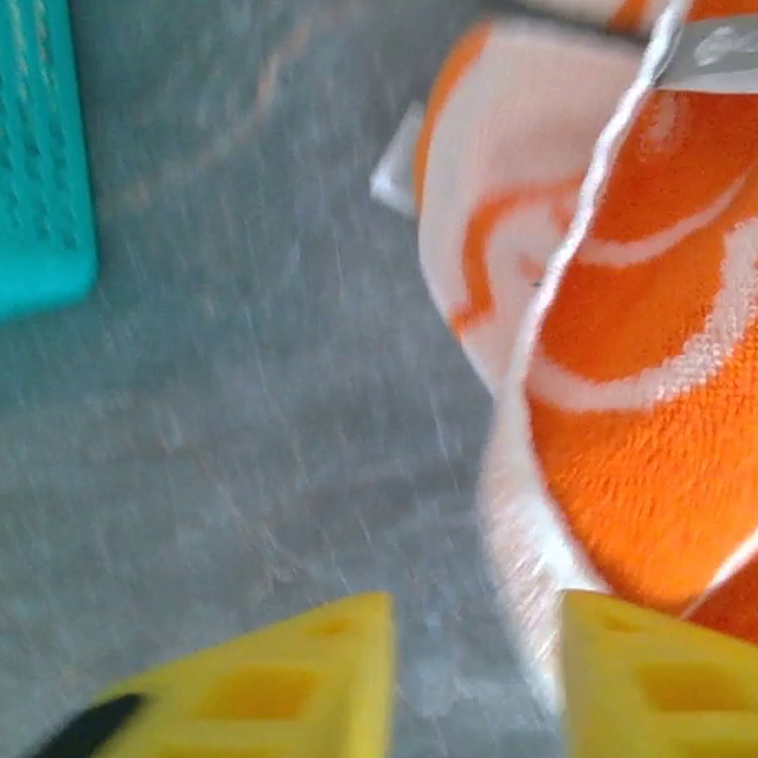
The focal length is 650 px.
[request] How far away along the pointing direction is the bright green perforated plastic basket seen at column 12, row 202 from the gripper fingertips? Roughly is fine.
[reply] 0.17 metres
